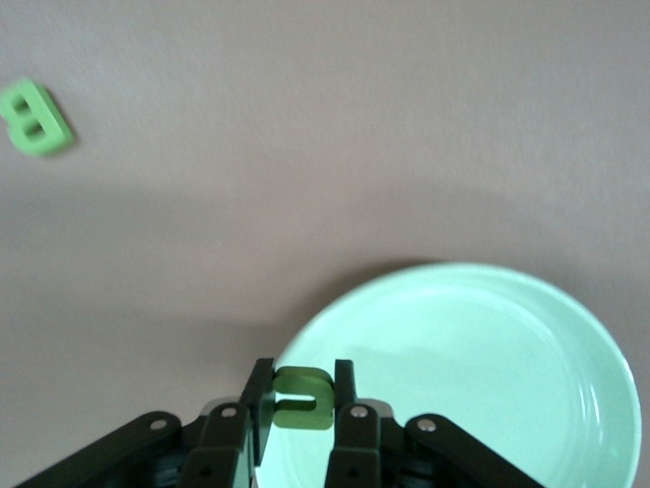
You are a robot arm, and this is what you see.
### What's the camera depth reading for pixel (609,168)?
204 millimeters

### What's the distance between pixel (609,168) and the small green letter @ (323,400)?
188 millimeters

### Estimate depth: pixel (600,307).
217 millimeters

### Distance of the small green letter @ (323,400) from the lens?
142 millimeters

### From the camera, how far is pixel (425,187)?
205 millimeters

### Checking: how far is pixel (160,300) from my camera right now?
213 millimeters

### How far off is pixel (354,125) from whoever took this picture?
199 millimeters

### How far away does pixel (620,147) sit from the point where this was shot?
203 millimeters

